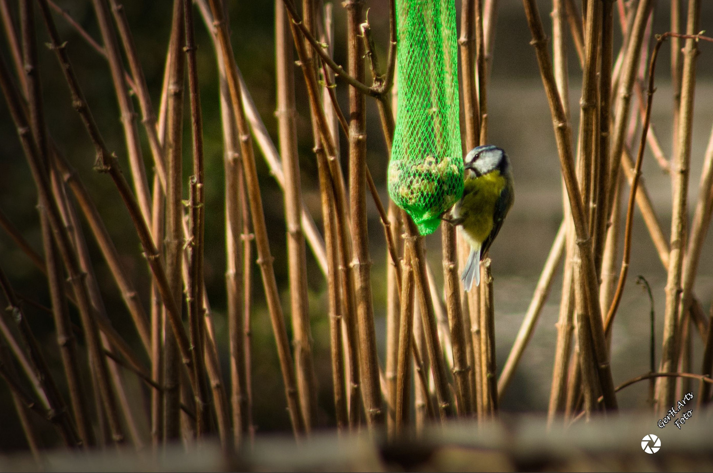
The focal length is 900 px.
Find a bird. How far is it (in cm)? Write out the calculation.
Location: (482, 205)
Edges: (467, 290), (492, 145)
Span in the image = √((492 - 467)² + (290 - 145)²) = 147 px
Actual span ≈ 11.9 cm
Depth = focal length · actual span / span in the image = 900 · 11.9 / 147 = 72.9 cm
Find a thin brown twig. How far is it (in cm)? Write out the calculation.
Location: (679, 208)
Edges: (665, 411), (693, 0)
Span in the image = √((693 - 665)² + (411 - 0)²) = 412 px
Actual span ≈ 28.6 cm
Depth = focal length · actual span / span in the image = 900 · 28.6 / 412 = 62.5 cm
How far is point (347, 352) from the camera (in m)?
0.630
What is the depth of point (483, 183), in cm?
74.2
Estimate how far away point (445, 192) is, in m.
0.607
